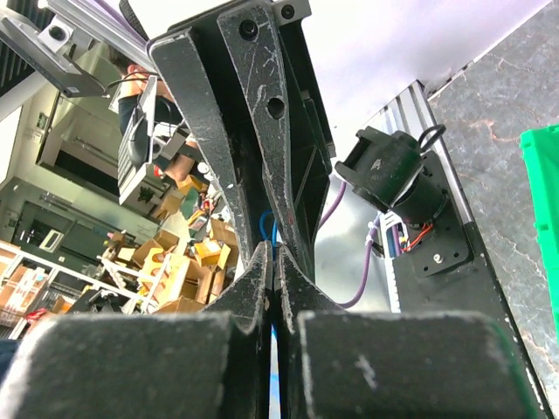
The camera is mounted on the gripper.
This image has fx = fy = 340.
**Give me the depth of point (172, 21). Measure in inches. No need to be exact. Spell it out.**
six inches

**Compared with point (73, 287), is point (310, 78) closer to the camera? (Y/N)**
Y

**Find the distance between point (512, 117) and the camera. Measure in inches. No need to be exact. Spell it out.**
seventeen inches

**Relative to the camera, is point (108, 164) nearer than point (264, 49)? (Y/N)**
N

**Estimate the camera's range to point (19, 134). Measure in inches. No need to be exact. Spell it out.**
one hundred sixty-five inches

